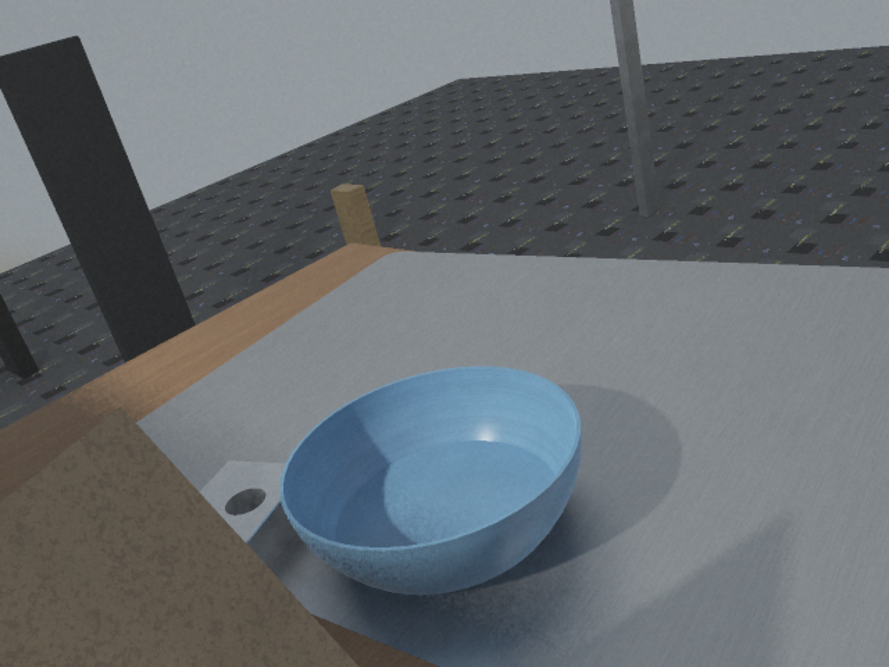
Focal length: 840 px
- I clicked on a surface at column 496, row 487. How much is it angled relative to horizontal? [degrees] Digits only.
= 0
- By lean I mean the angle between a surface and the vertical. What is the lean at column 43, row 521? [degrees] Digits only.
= 28
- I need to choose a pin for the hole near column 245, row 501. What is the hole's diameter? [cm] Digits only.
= 1.9
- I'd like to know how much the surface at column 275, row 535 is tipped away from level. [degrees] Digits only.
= 90
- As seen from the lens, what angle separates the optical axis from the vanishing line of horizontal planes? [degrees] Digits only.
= 25
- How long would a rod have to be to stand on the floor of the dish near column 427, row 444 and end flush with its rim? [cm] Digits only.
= 3.3
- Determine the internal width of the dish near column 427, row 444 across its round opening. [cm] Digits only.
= 12.4
